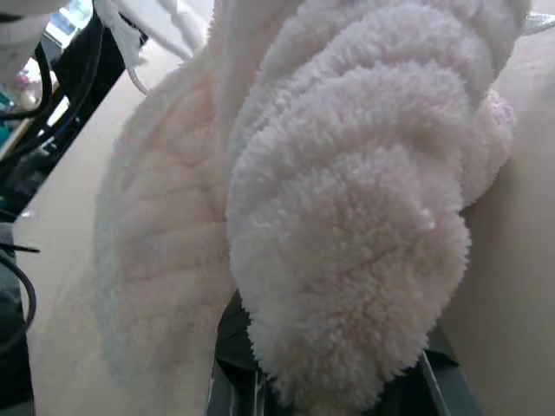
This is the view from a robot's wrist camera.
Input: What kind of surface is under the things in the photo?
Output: A plain, pale beige surface
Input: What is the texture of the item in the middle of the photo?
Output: It has a soft, fluffy texture with short, fuzzy fibers.
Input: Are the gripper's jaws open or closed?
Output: Can't tell, they're mostly covered
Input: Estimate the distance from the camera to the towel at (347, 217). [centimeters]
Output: Around 5.2 centimetres
